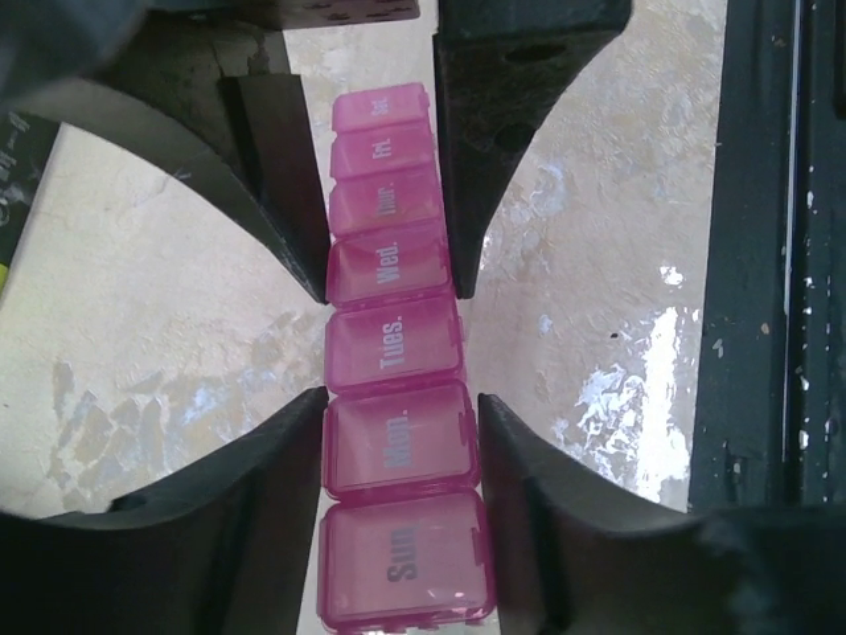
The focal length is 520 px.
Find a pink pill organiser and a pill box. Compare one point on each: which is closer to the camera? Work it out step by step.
Pink pill organiser: pixel (406, 562), depth ≈ 11.6 cm
Pill box: pixel (391, 344), depth ≈ 14.3 cm
Depths: 11.6 < 14.3
Closer: pink pill organiser
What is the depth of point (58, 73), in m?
0.065
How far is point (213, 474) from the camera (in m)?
0.087
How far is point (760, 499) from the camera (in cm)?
21.4
